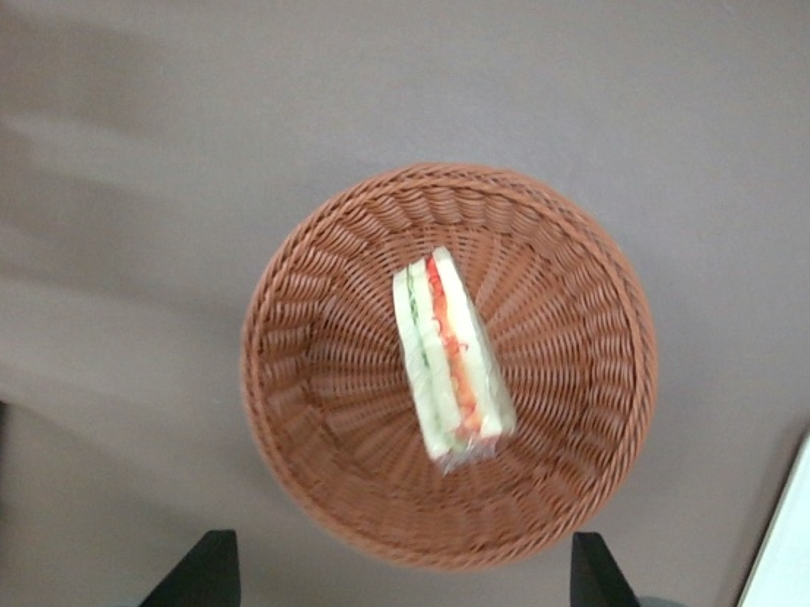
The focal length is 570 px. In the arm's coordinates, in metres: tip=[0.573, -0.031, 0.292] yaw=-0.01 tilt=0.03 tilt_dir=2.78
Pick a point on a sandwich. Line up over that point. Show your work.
Sandwich: pixel (451, 362)
Going straight down, the gripper lands at: (438, 401)
Gap right in the image ≈ 0.008 m
Gap up in the image ≈ 0.021 m
Image right, in the arm's axes = (cos(yaw), sin(yaw)) = (cos(-0.01), sin(-0.01)) = (1.000, -0.010)
Image up, in the arm's axes = (-sin(yaw), cos(yaw)) = (0.010, 1.000)
Move = gap right × image right + gap up × image up = 0.008 × (1.000, -0.010) + 0.021 × (0.010, 1.000) = (0.008, 0.021) m
New position = tip + move = (0.573, -0.031) + (0.008, 0.021) = (0.581, -0.010) m
Distance to move = √(0.008² + 0.021²) = 0.022 m
Lined up before the move (within 0.02 m)? 0.022 ≥ 0.02, so no
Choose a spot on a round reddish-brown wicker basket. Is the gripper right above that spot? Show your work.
Round reddish-brown wicker basket: pixel (310, 367)
Going straight down, the gripper lands at: (438, 401)
Gap right in the image ≈ -0.105 m
Gap up in the image ≈ 0.002 m
Image right, in the arm's axes = (cos(yaw), sin(yaw)) = (cos(-0.01), sin(-0.01)) = (1.000, -0.010)
Image up, in the arm's axes = (-sin(yaw), cos(yaw)) = (0.010, 1.000)
Move = gap right × image right + gap up × image up = -0.105 × (1.000, -0.010) + 0.002 × (0.010, 1.000) = (-0.105, 0.003) m
New position = tip + move = (0.573, -0.031) + (-0.105, 0.003) = (0.468, -0.028) m
Distance to move = √((-0.105)² + 0.003²) = 0.105 m
Lined up (within 0.02 m)? 0.105 ≥ 0.02, so no
